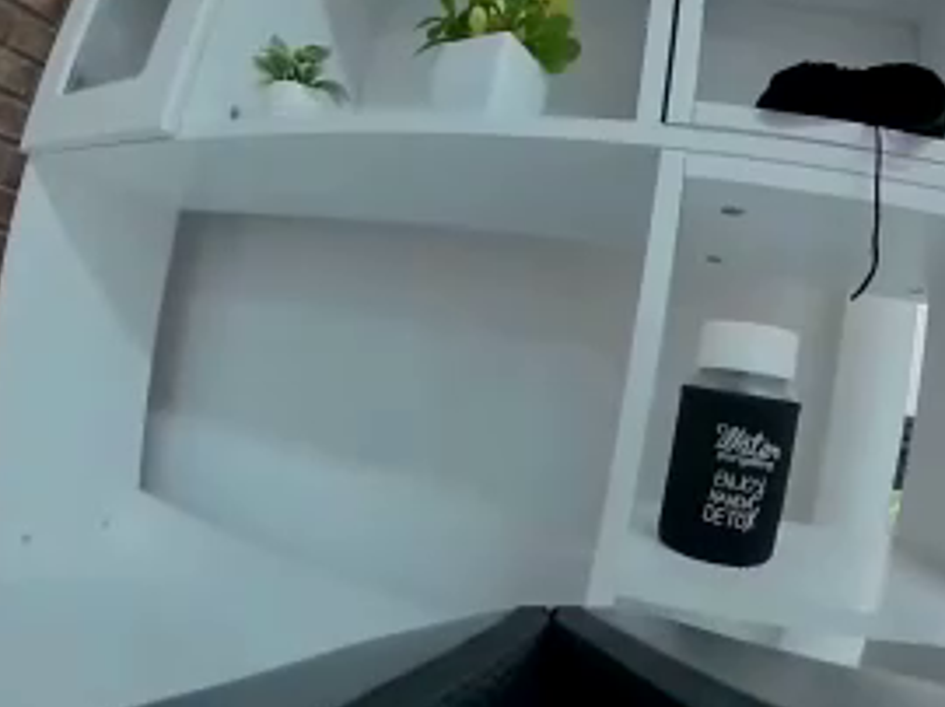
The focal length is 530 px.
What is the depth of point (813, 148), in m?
0.27
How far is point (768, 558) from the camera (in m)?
0.32
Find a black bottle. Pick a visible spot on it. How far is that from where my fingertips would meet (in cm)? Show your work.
Where the fingertips would meet: at (570, 598), depth ≈ 11.0 cm
Black bottle: at (729, 446), depth ≈ 30.8 cm
Forward = object depth − fingertip depth = 30.8 − 11.0 = 19.8 cm
Right of the fingertips ≈ 11.1 cm
Down from the fingertips ≈ 0.2 cm
Straight-line distance = √(forward² + right² + down²) = √(19.8² + 11.1² + 0.2²) = 22.7 cm
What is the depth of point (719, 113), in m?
0.28
